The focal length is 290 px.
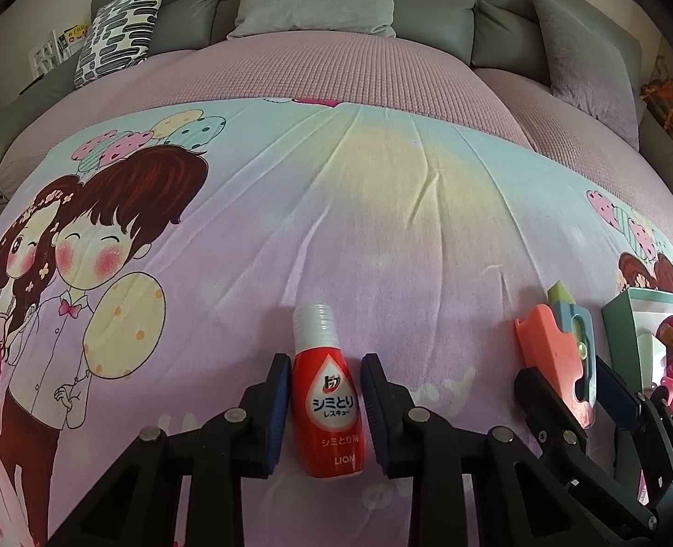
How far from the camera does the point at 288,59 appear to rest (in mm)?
344

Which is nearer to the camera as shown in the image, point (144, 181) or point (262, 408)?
point (262, 408)

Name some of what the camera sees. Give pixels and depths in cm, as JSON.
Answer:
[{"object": "small red bottle", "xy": [329, 409], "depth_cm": 9.6}, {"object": "cartoon-print blanket", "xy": [371, 231], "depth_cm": 15.7}]

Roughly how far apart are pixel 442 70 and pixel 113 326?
0.551 metres

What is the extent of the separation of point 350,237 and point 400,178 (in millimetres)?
64

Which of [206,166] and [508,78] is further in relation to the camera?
[508,78]

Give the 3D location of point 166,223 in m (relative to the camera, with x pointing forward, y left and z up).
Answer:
(0.155, 0.107, 0.033)

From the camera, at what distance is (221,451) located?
0.192 ft

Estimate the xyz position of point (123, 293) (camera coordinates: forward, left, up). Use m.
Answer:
(0.131, 0.124, -0.010)

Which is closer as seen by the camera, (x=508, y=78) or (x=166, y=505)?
(x=166, y=505)

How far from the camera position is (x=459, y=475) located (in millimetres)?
51

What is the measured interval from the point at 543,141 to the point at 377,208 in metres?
0.377

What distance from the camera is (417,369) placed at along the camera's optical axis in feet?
0.393

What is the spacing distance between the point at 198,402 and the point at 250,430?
0.174 ft

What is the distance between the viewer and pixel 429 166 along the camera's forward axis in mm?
193

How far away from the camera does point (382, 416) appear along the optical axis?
79 mm

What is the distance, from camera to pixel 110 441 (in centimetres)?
8.8

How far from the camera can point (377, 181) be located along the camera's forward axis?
0.179 m
